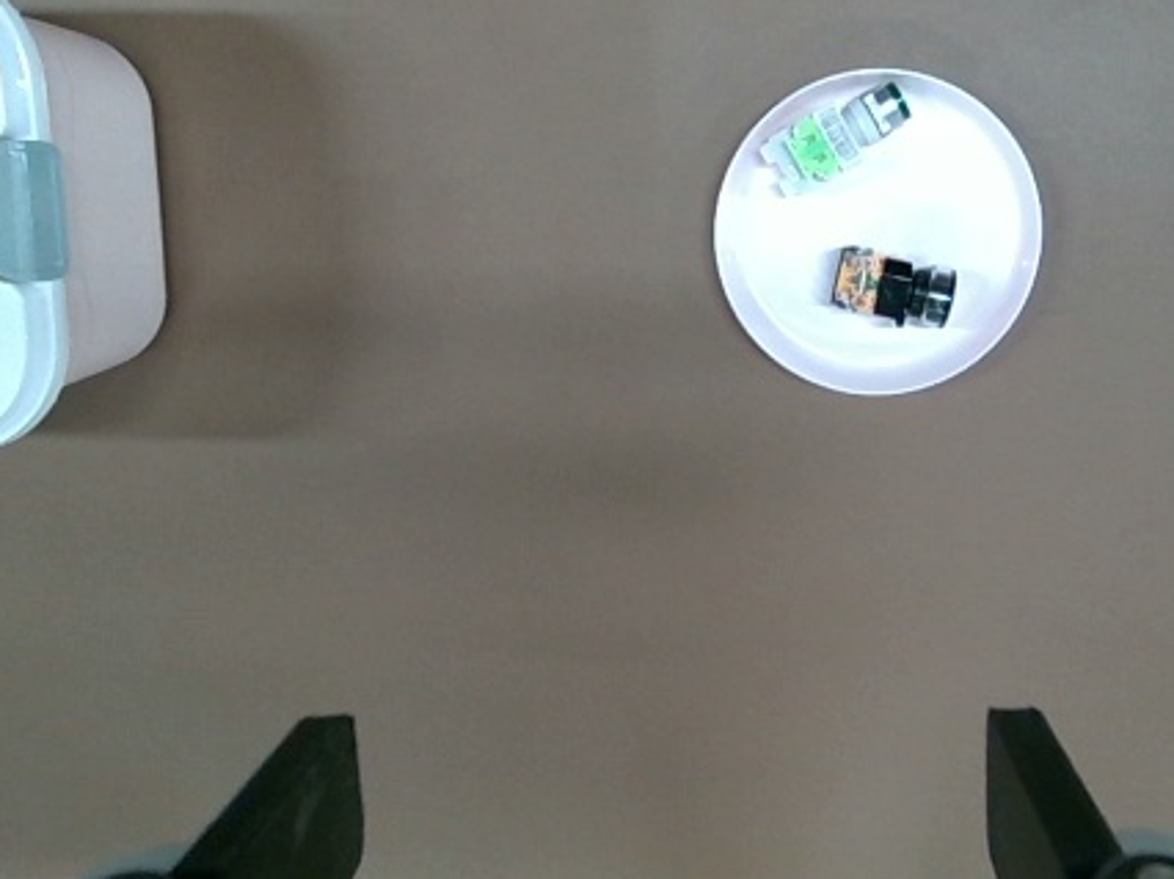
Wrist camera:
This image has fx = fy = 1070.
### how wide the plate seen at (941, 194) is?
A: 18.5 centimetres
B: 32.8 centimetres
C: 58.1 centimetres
A

